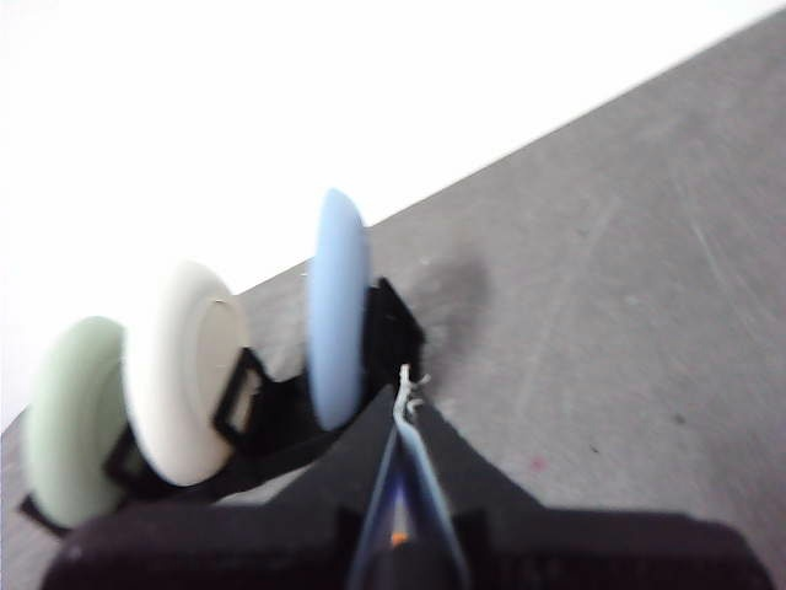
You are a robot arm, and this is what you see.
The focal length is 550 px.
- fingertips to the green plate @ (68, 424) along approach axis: 27 cm
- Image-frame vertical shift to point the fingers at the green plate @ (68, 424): down
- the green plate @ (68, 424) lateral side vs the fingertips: left
